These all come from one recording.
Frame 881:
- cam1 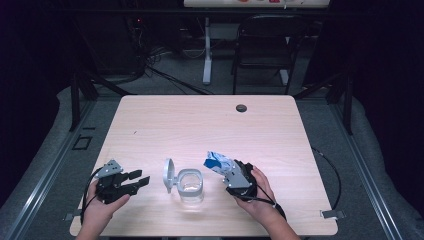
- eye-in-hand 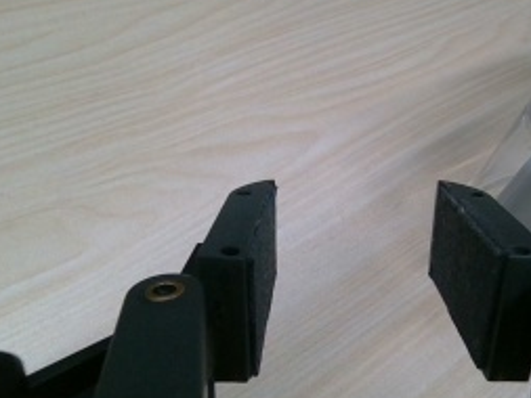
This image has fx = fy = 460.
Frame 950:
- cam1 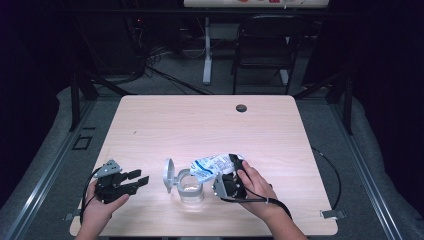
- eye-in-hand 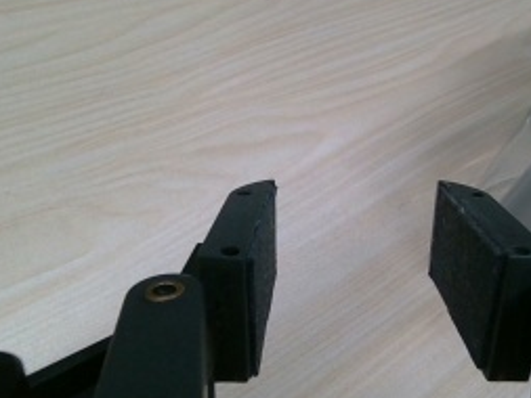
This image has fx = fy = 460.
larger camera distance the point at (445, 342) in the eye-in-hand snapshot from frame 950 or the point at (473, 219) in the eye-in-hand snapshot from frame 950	point at (445, 342) in the eye-in-hand snapshot from frame 950
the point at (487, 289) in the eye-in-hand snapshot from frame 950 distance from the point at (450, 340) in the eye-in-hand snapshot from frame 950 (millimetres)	116
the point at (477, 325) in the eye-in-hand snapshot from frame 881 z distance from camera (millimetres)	83
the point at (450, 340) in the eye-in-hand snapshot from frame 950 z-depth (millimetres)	180
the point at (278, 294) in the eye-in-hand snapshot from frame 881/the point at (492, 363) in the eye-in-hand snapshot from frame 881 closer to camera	point at (492, 363) in the eye-in-hand snapshot from frame 881
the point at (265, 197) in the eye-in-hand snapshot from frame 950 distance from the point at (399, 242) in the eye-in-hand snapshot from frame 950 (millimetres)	121
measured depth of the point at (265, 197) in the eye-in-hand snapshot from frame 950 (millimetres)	108
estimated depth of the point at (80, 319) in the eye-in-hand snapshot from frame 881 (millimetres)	178
